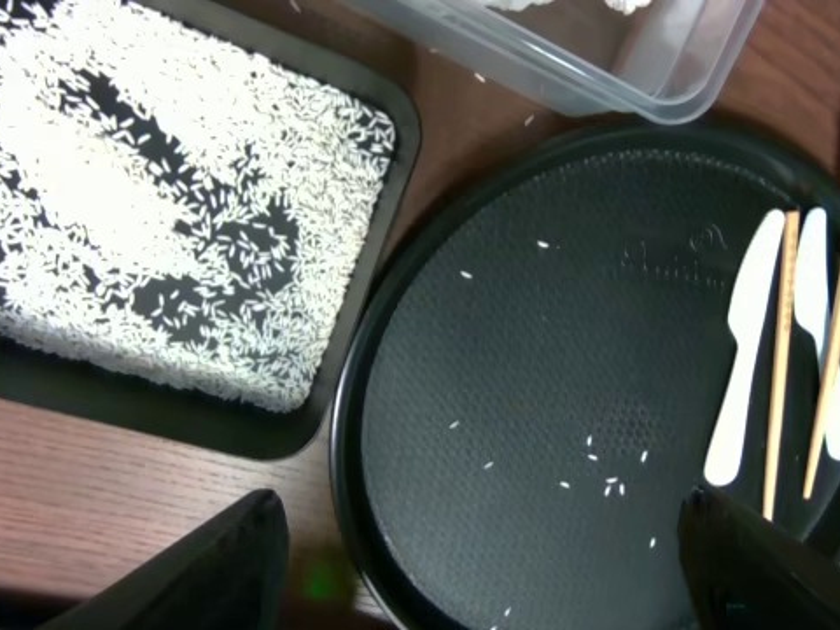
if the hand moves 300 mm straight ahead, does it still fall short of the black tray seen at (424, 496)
no
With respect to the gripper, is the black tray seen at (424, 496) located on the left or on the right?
left
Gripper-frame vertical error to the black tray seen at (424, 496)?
down 166 mm
